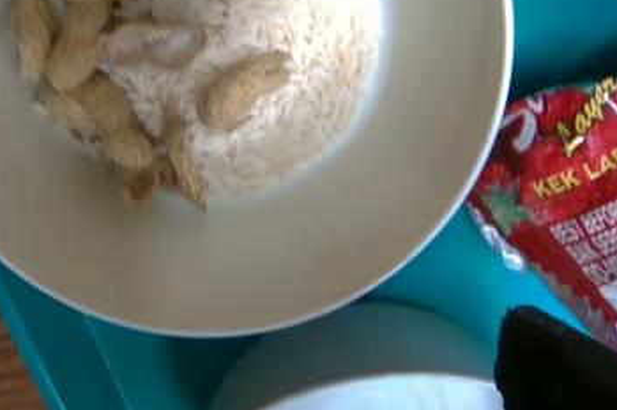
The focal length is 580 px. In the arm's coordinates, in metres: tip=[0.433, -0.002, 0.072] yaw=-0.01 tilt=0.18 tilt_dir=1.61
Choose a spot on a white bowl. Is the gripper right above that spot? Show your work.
White bowl: at (243, 269)
Spot straight below the gripper: (237, 182)
Gap right in the picture: about 0.002 m
Gap up in the picture: about -0.014 m
Picture right, in the arm's axes = (cos(yaw), sin(yaw)) = (cos(-0.01), sin(-0.01)) = (1.000, -0.010)
Picture up, in the arm's axes = (-sin(yaw), cos(yaw)) = (0.010, 1.000)
Move = gap right * picture right + gap up * picture up = 0.002 * (1.000, -0.010) + (-0.014) * (0.010, 1.000) = (0.002, -0.014) m
Goal = tip + move = (0.433, -0.002) + (0.002, -0.014) = (0.435, -0.016) m
Distance to move = sqrt(0.002^2 + (-0.014)^2) = 0.014 m
Lined up (within 0.02 m)? 0.014 < 0.02, so yes
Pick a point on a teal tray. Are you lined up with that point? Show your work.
Teal tray: at (128, 380)
Spot straight below the gripper: (237, 182)
Gap right in the picture: about -0.035 m
Gap up in the picture: about -0.075 m
Picture right, in the arm's axes = (cos(yaw), sin(yaw)) = (cos(-0.01), sin(-0.01)) = (1.000, -0.010)
Picture up, in the arm's axes = (-sin(yaw), cos(yaw)) = (0.010, 1.000)
Move = gap right * picture right + gap up * picture up = -0.035 * (1.000, -0.010) + (-0.075) * (0.010, 1.000) = (-0.036, -0.075) m
Goal = tip + move = (0.433, -0.002) + (-0.036, -0.075) = (0.397, -0.077) m
Distance to move = sqrt((-0.036)^2 + (-0.075)^2) = 0.083 m
Lined up (within 0.02 m)? 0.083 >= 0.02, so no
